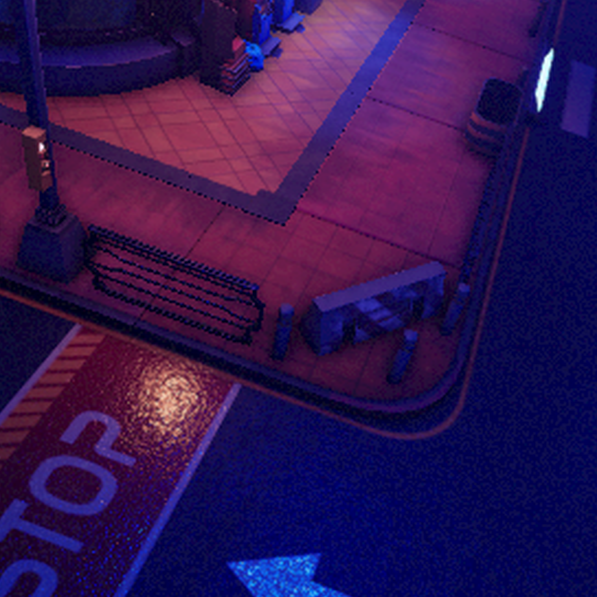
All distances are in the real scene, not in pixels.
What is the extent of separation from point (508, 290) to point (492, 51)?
32.7ft

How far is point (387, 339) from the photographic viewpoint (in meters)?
11.5

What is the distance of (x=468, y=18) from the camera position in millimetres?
21530

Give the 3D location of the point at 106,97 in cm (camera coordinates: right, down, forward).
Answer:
(-386, -407, 1521)

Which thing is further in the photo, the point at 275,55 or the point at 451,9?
the point at 451,9

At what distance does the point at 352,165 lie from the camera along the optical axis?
1492cm

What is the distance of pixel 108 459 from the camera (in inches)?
372

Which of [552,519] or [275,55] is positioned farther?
[275,55]

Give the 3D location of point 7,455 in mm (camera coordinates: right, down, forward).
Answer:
(-3698, 2057, 9314)

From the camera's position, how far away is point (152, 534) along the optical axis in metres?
8.78

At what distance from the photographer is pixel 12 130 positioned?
13.9 metres

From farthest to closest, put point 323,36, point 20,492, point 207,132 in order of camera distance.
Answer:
point 323,36
point 207,132
point 20,492

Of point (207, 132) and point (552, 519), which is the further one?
point (207, 132)

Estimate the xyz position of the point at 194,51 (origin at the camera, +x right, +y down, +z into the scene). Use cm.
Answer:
(-220, -537, 1614)

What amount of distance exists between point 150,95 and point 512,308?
880 centimetres

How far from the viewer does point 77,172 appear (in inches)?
525

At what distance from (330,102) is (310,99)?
1.53 feet

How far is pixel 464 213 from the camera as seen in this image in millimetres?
14353

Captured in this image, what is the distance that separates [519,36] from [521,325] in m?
12.4

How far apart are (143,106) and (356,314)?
7227mm

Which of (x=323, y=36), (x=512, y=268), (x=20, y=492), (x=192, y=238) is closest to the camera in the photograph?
(x=20, y=492)

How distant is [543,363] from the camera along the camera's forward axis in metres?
11.9

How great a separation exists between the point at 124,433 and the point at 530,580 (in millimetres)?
5864
